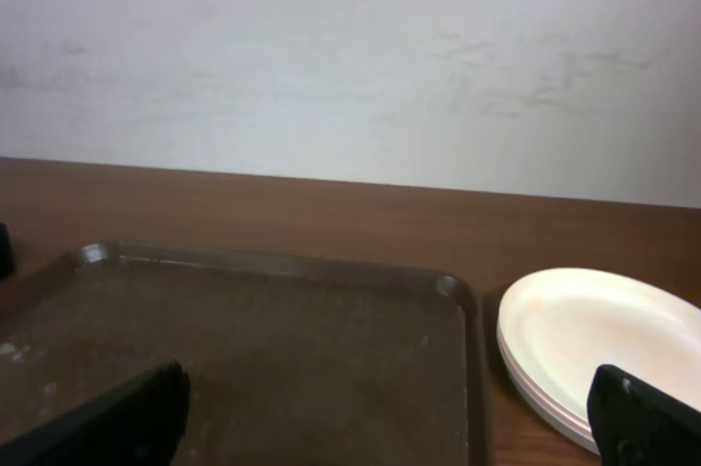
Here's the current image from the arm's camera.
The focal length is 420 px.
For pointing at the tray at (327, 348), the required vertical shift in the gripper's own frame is down.
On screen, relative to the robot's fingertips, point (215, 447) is lower.
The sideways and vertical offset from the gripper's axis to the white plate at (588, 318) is 6.9 inches to the right and 5.9 inches down.
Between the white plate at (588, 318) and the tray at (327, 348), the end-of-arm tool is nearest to the tray.
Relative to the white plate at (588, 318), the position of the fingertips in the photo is lower.
